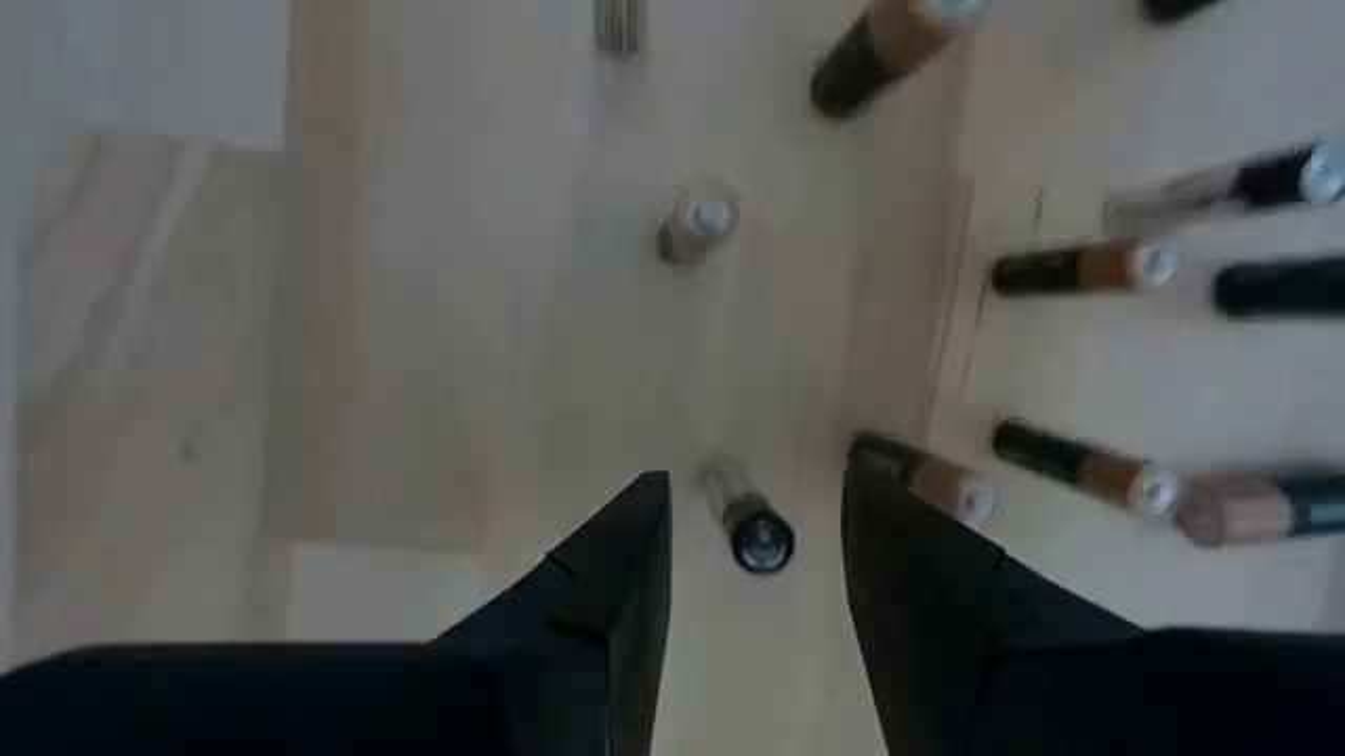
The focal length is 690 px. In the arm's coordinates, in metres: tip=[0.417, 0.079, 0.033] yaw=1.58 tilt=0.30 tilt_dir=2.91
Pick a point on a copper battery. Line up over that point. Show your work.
Copper battery: at (904, 30)
Going straight down, the gripper lands at: (743, 499)
Gap right in the image: about 0.024 m
Gap up in the image: about 0.073 m
Image right, in the arm's axes = (cos(yaw), sin(yaw)) = (cos(1.58), sin(1.58)) = (-0.009, 1.000)
Image up, in the arm's axes = (-sin(yaw), cos(yaw)) = (-1.000, -0.009)
Move = gap right * image right + gap up * image up = 0.024 * (-0.009, 1.000) + 0.073 * (-1.000, -0.009) = (-0.073, 0.023) m
New position = tip + move = (0.417, 0.079) + (-0.073, 0.023) = (0.344, 0.102) m
Distance to move = sqrt((-0.073)^2 + 0.023^2) = 0.077 m
Lined up before moving (within 0.02 m)? 0.077 >= 0.02, so no
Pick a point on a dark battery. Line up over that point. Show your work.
Dark battery: at (1295, 286)
Going straight down, the gripper lands at: (743, 499)
Gap right in the image: about 0.119 m
Gap up in the image: about 0.037 m
Image right, in the arm's axes = (cos(yaw), sin(yaw)) = (cos(1.58), sin(1.58)) = (-0.009, 1.000)
Image up, in the arm's axes = (-sin(yaw), cos(yaw)) = (-1.000, -0.009)
Move = gap right * image right + gap up * image up = 0.119 * (-0.009, 1.000) + 0.037 * (-1.000, -0.009) = (-0.038, 0.119) m
New position = tip + move = (0.417, 0.079) + (-0.038, 0.119) = (0.379, 0.198) m
Distance to move = sqrt((-0.038)^2 + 0.119^2) = 0.125 m
Lined up before moving (within 0.02 m)? 0.125 >= 0.02, so no
